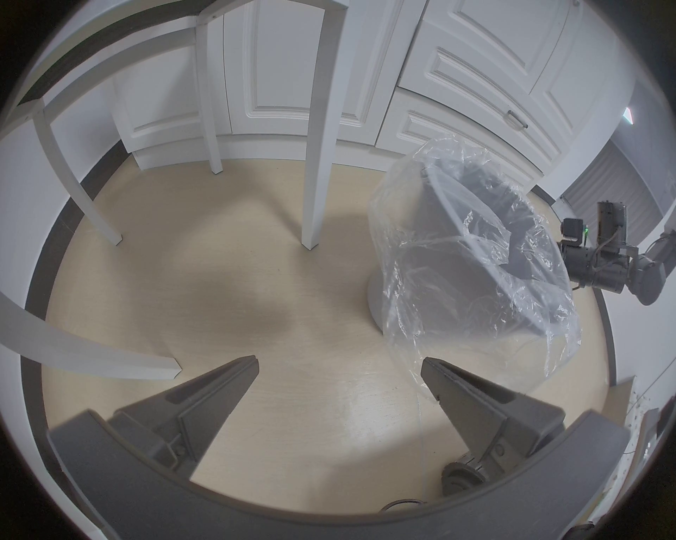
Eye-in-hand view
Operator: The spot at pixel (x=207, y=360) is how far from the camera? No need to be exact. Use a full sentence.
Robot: The estimated depth of the spot at pixel (x=207, y=360) from the camera is 229 mm.
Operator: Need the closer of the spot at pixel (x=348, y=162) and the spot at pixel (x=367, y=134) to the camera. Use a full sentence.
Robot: Depth-wise, of the spot at pixel (x=348, y=162) and the spot at pixel (x=367, y=134), the nearer is the spot at pixel (x=367, y=134).
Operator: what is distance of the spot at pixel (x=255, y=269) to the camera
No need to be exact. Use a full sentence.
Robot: Along the camera's viewing axis, the spot at pixel (x=255, y=269) is 316 mm out.
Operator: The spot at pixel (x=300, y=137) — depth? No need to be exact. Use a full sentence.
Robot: The distance from the camera to the spot at pixel (x=300, y=137) is 432 mm.
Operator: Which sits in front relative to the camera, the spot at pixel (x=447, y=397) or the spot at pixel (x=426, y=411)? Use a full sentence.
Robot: Between the spot at pixel (x=447, y=397) and the spot at pixel (x=426, y=411), the lens is nearest to the spot at pixel (x=447, y=397).
